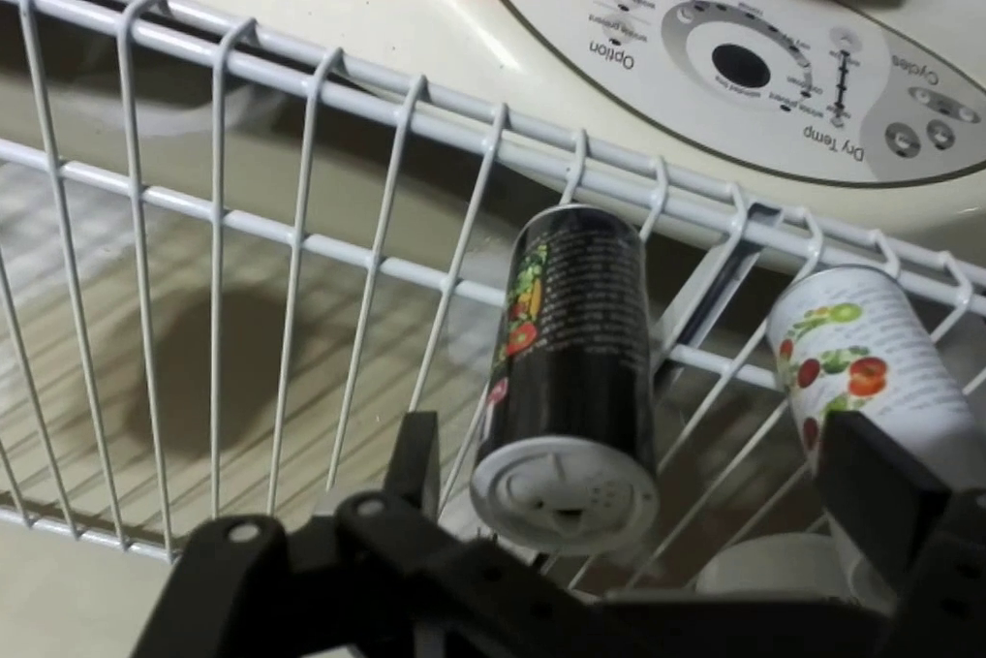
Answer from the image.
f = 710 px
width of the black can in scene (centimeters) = 3.8
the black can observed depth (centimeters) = 15.7
